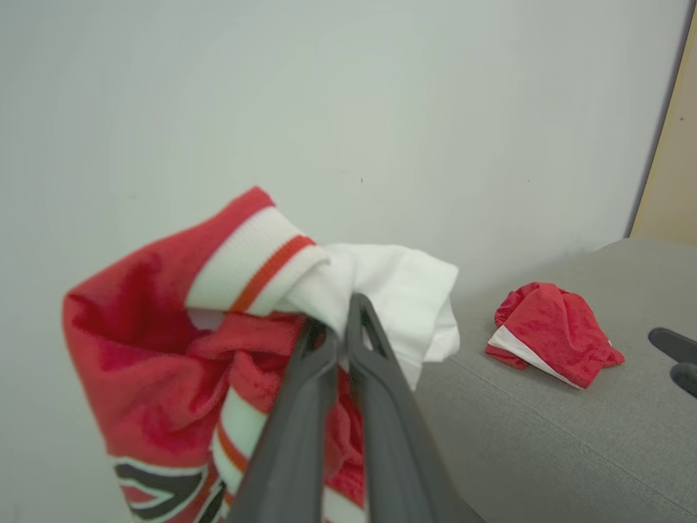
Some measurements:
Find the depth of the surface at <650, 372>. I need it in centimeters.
52.8cm
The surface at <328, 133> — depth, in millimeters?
581mm
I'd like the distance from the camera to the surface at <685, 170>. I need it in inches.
52.6in
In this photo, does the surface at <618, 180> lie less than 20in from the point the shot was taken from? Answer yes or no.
no
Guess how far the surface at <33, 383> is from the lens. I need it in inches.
16.8in
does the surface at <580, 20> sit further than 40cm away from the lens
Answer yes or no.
yes
